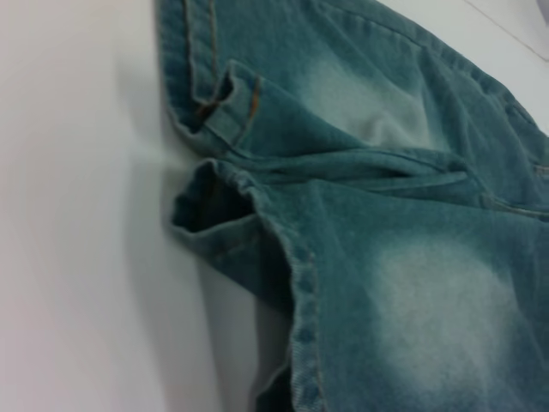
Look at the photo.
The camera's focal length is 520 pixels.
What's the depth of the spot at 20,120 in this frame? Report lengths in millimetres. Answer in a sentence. The depth is 183mm.
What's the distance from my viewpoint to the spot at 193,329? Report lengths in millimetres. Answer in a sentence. The depth is 197mm.
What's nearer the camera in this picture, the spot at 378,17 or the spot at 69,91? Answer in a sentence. I'd say the spot at 69,91.
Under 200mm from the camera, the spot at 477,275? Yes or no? no
